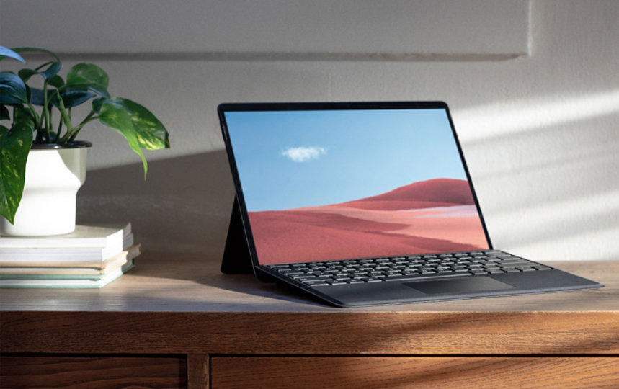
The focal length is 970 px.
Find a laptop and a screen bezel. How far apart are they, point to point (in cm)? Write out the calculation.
Laptop: pixel (364, 205), depth ≈ 115.3 cm
Screen bezel: pixel (323, 107), depth ≈ 117.2 cm
Gap across the image ≈ 12.8 cm
Depth gap = 117.2 - 115.3 = 1.9 cm
Distance = √(gap across the image² + depth gap²) = √(12.8² + 1.9²) = 12.9 cm
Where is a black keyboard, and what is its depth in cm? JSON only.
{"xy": [407, 267], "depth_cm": 106.0}
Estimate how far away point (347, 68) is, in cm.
126.0
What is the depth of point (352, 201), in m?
1.15
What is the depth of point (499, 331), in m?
0.93
